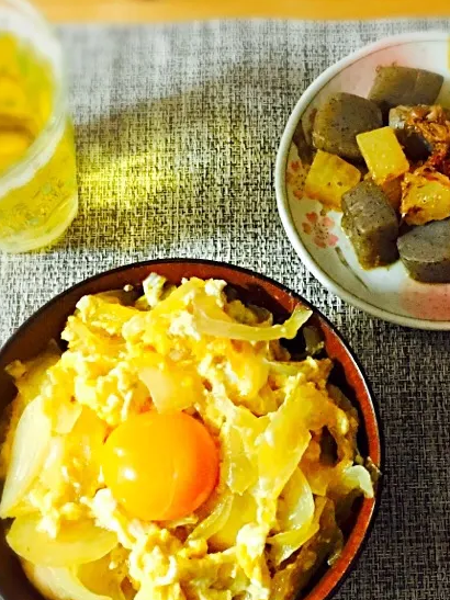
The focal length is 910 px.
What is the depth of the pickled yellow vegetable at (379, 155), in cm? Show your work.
Endpoints: (372, 129), (394, 180)
Real size: about 2.4 cm
Size in the image = sqrt((394 - 372)^2 + (180 - 129)^2) = 56 px
Distance = focal length * real size / size in the image = 910 * 2.4 / 56 = 39.0 cm
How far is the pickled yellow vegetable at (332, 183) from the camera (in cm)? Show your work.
Endpoints: (315, 154), (359, 182)
Real size: about 2.3 cm
Size in the image = sqrt((359 - 315)^2 + (182 - 154)^2) = 52 px
Distance = focal length * real size / size in the image = 910 * 2.3 / 52 = 40.2 cm
